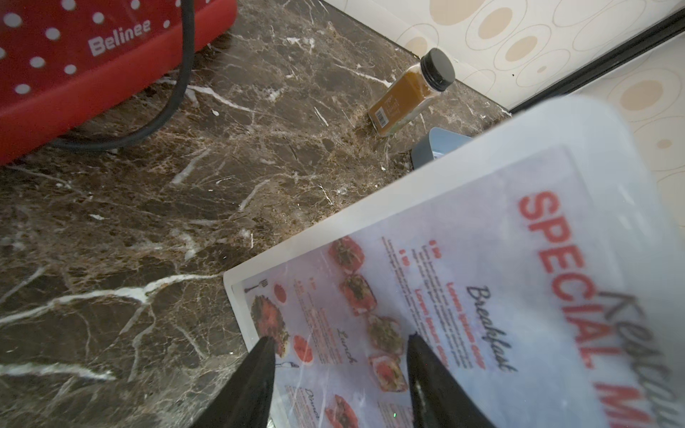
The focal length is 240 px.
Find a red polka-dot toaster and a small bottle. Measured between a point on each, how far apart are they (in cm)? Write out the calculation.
Red polka-dot toaster: pixel (84, 52), depth ≈ 14.1 cm
Small bottle: pixel (426, 77), depth ≈ 26.4 cm
Difference across the image ≈ 25.2 cm
Depth difference = 26.4 - 14.1 = 12.3 cm
Total distance = √(difference across the image² + depth difference²) = √(25.2² + 12.3²) = 28.0 cm
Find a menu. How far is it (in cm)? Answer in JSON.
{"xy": [488, 271], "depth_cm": 7.8}
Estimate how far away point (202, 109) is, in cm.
22.0
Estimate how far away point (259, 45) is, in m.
0.273
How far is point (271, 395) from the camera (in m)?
0.088
